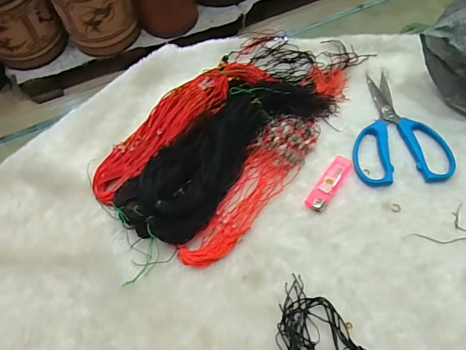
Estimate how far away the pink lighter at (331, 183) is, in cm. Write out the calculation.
Opposite edges: (347, 158), (311, 209)
Real size across the view ≈ 7.5 cm
Apparent size = √((347 − 311)² + (209 − 158)²) = 62 px
Focal length ≈ 400 px
Depth = focal length × real size / apparent size = 400 × 7.5 / 62 = 48.4 cm
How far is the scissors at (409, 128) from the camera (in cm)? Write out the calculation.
Opposite edges: (383, 72), (383, 186)
Real size across the view ≈ 14.8 cm
Apparent size = 186 − 72 = 114 px
Depth = focal length × real size / apparent size = 400 × 14.8 / 114 = 51.9 cm
